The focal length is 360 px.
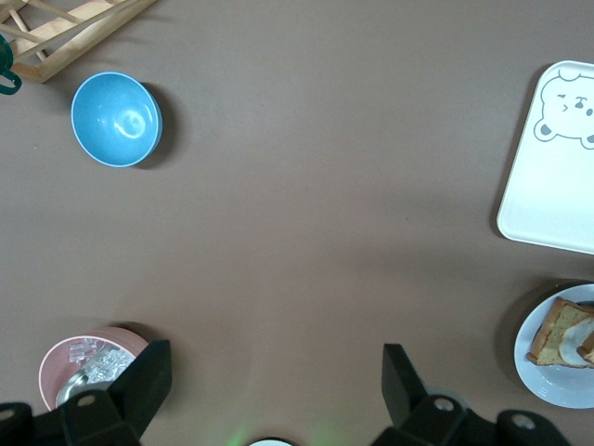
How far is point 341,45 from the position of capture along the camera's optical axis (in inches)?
20.89

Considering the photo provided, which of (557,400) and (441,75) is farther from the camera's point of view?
(557,400)

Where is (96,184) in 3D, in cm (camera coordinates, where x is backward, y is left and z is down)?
(-60.4, 34.4, -7.2)

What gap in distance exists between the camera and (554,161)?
0.54m

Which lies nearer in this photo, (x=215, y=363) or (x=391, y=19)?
(x=391, y=19)

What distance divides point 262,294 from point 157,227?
0.697ft

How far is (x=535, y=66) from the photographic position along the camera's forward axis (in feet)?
1.70

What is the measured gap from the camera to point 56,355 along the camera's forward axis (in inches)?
23.89

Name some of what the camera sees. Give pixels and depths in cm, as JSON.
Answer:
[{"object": "pink bowl", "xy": [88, 364], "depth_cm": 62.2}]

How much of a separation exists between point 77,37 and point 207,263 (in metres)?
0.40

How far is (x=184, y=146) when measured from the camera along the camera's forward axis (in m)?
0.58

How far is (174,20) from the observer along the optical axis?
21.26 inches

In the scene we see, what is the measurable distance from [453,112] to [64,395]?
787 mm

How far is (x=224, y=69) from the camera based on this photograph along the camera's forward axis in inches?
21.64

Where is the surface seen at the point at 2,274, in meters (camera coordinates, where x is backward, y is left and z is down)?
(-0.652, 0.544, 0.087)

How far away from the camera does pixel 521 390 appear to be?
2.065 ft

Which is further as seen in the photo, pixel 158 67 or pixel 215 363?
pixel 215 363

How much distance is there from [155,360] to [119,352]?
570 millimetres
